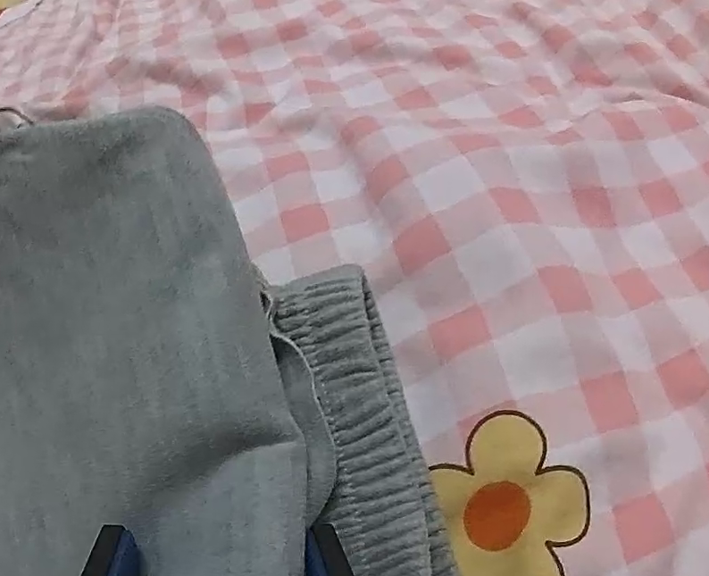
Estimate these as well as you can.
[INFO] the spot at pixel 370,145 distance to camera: 0.215 m
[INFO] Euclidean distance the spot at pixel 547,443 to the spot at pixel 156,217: 0.113 m
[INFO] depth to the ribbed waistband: 0.127 m
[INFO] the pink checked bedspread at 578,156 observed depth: 0.197 m
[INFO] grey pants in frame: 1
